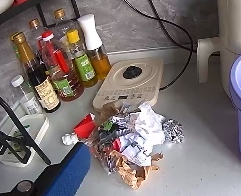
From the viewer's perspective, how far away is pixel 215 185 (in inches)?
11.84

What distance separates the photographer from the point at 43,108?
2.138ft

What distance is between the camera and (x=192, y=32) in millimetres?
561

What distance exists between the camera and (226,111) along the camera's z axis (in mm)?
412

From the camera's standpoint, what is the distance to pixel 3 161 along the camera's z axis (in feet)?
1.60

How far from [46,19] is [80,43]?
21.3cm

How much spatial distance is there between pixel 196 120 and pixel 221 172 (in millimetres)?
137

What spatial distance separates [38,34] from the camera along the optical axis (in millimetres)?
617

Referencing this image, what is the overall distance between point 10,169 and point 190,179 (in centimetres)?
44.0

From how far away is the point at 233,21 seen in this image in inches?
12.16

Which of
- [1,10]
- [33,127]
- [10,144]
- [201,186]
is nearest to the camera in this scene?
[201,186]

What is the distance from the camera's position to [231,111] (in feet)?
1.34

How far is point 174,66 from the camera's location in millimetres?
610

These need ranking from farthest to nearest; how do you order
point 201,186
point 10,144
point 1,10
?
point 10,144 → point 1,10 → point 201,186

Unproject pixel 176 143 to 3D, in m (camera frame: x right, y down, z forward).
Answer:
(0.106, 0.090, 0.399)

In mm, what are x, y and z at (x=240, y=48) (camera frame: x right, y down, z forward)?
(208, -87, 325)

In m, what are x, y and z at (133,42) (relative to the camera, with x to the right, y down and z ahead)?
(0.039, -0.174, 0.649)

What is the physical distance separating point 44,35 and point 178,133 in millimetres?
428

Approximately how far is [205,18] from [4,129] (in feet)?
2.17

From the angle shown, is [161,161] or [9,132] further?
[9,132]

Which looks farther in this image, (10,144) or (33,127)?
(33,127)

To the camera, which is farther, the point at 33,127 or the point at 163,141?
the point at 33,127

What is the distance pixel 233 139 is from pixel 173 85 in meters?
0.23
